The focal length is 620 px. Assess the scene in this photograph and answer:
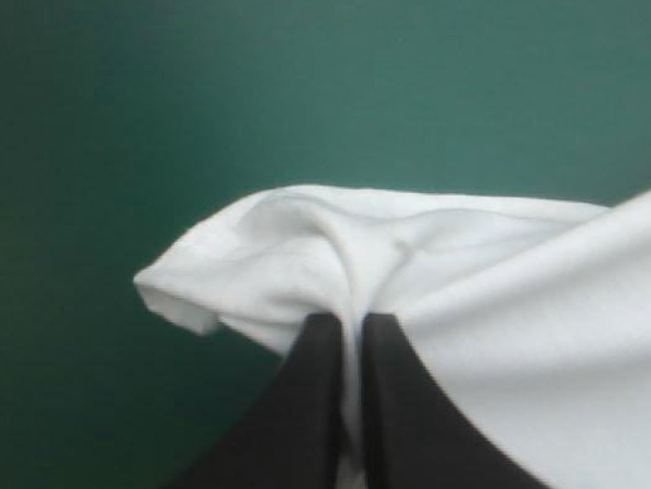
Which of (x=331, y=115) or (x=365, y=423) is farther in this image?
(x=331, y=115)

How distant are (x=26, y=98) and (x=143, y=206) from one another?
0.07 m

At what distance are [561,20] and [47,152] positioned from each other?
216 mm

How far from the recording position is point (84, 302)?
0.819ft

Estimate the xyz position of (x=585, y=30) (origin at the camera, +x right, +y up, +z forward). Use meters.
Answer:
(0.101, 0.084, 0.234)

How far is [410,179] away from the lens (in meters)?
0.24

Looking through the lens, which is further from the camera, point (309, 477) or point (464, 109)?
point (464, 109)

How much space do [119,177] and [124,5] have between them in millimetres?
75

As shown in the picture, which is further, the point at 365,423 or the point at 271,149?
the point at 271,149

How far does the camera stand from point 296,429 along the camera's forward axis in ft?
0.26

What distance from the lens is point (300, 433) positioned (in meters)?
0.08

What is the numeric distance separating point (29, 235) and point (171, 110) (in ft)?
0.25

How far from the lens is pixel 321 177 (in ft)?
0.80

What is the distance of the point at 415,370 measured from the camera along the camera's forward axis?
0.10 m

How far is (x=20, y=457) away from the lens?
0.25m

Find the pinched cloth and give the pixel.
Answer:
[329, 256]

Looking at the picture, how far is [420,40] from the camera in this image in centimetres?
24.4

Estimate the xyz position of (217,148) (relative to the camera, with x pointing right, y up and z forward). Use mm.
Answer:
(-44, 39, 250)
